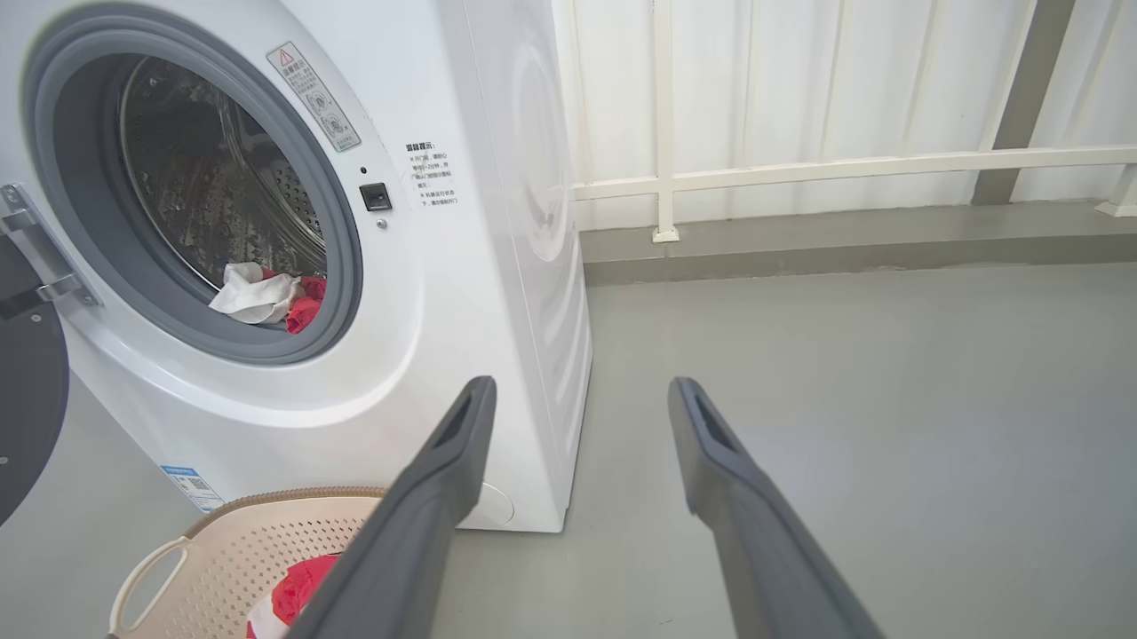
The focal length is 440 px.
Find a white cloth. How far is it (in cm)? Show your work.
Location: (252, 292)
Edge pixels: (223, 285), (291, 305)
Apparent span = sqrt((291 - 223)**2 + (305 - 285)**2) = 71 px
Physical span ~ 7.8 cm
Distance from the camera = focal length * physical span / apparent span = 440 * 7.8 / 71 = 48.3 cm
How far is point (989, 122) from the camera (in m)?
0.879
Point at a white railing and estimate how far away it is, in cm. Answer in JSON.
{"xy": [799, 169], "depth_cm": 97.3}
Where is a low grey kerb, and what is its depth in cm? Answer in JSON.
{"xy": [844, 239], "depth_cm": 98.1}
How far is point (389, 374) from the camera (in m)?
0.431
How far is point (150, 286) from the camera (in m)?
0.446
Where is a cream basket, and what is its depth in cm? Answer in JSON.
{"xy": [223, 549], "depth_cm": 49.1}
